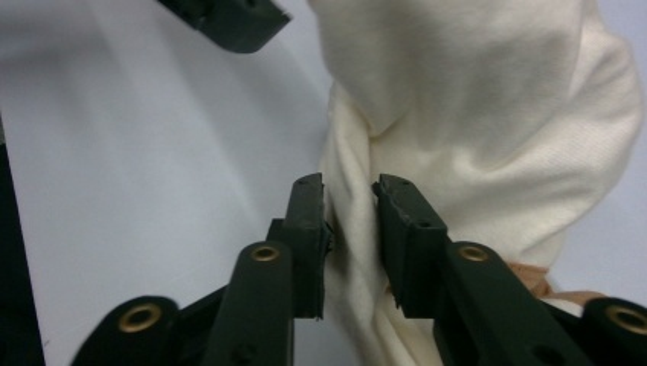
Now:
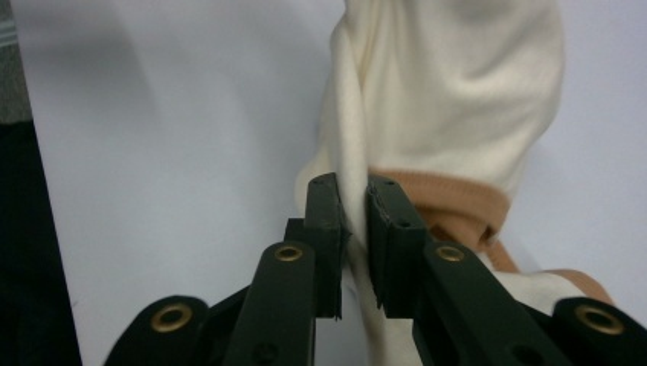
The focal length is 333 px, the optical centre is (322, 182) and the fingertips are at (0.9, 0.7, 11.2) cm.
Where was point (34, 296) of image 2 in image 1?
[15, 329]
